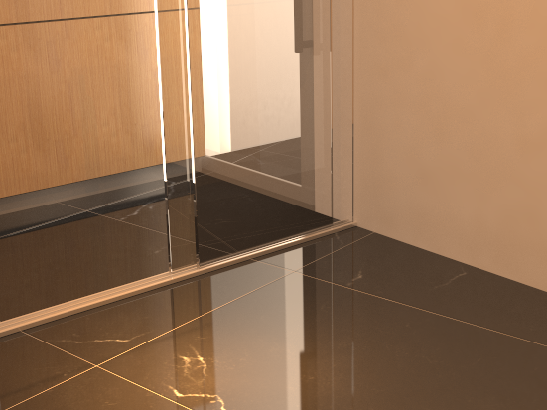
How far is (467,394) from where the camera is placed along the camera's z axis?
264 cm

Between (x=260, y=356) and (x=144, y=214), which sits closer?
(x=260, y=356)

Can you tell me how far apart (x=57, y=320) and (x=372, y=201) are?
151 cm

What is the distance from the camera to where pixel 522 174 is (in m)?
3.30

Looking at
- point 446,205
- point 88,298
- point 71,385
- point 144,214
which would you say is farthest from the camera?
point 144,214

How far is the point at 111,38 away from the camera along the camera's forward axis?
447cm

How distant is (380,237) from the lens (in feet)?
12.9

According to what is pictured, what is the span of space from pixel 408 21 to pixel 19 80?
1892 millimetres

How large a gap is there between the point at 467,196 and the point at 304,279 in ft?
2.41

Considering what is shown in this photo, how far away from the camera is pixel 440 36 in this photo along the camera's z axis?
347 cm

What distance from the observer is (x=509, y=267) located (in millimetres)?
3448

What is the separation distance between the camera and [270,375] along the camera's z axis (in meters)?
2.78

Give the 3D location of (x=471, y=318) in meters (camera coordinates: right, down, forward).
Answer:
(0.70, 0.40, 3.13)

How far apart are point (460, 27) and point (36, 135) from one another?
2150 millimetres

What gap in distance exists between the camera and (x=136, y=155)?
472 centimetres

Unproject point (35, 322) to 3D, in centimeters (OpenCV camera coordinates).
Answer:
(-84, 41, 315)

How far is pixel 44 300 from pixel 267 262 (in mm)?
910

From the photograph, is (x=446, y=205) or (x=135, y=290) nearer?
(x=135, y=290)

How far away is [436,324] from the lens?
10.2 feet

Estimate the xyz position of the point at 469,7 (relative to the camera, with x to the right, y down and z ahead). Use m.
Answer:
(0.75, -0.76, 3.33)

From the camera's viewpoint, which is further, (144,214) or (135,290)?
(144,214)

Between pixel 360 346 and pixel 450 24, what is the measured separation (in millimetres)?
1331

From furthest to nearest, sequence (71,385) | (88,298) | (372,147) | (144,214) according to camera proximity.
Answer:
(144,214) → (372,147) → (88,298) → (71,385)
